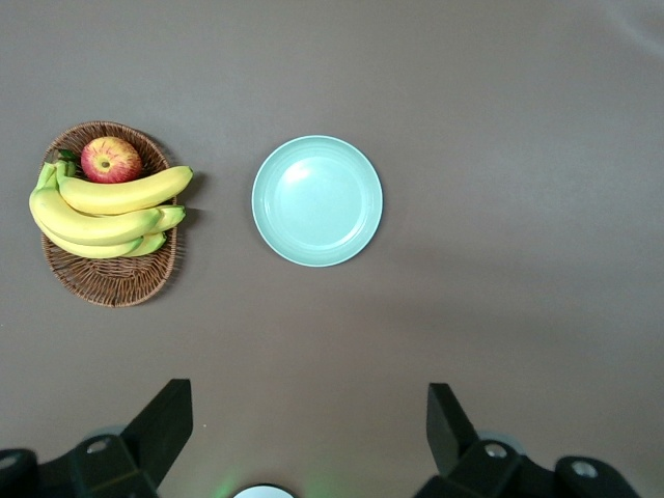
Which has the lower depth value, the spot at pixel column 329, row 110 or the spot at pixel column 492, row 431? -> the spot at pixel column 329, row 110
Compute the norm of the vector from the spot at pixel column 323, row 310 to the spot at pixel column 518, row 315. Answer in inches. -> ~12.9 inches
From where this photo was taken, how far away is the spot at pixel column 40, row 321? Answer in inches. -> ~26.4 inches
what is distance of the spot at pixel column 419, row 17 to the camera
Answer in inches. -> ~23.4 inches
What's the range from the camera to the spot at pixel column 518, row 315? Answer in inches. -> ~26.6 inches
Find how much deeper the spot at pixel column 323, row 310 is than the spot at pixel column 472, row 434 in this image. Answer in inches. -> ~21.8 inches
